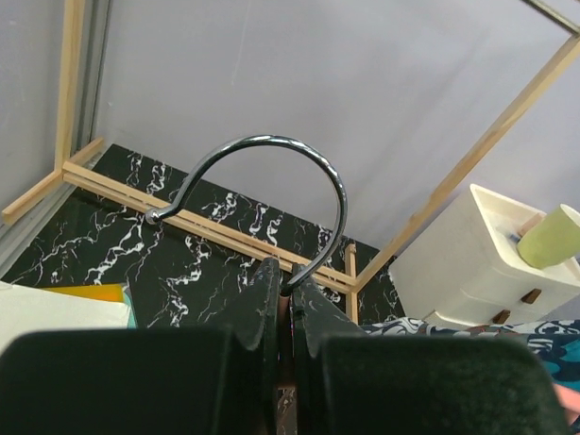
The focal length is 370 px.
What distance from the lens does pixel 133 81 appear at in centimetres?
69.0

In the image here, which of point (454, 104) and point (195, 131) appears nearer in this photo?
point (454, 104)

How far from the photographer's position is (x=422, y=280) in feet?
2.600

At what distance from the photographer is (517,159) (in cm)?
76.1

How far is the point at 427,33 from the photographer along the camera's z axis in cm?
60.8

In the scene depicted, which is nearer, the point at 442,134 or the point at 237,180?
the point at 442,134

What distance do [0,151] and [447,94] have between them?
2.358 feet

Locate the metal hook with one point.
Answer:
(274, 142)

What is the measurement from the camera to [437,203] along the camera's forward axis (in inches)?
23.65

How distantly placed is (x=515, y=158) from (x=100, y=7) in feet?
2.691

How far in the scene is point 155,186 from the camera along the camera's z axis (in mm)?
747

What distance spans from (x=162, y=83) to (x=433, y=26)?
0.486 meters

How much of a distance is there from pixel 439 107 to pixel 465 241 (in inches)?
10.37

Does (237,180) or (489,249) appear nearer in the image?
(489,249)

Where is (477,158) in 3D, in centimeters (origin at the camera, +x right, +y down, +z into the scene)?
(27.9, -8.9, 54.2)

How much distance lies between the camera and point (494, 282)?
2.186 ft

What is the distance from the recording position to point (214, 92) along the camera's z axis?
0.696m

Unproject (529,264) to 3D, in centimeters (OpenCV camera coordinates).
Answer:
(45.3, 8.9, 68.4)
